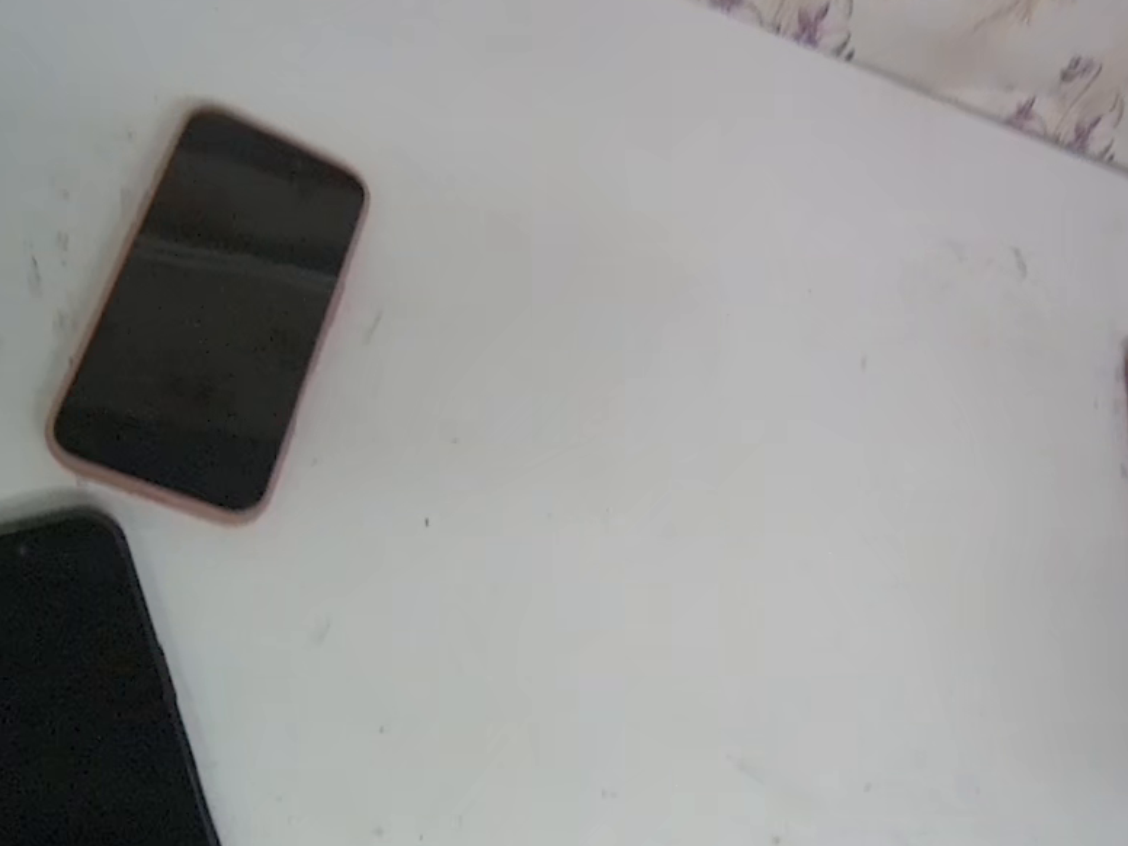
### If this photo were flipped horizontally, which side would the pink phone case located at (212, 311) be on, right or left?
Right.

### Is it false that the pink phone case located at (212, 311) sits right of the photo's centre?
Yes.

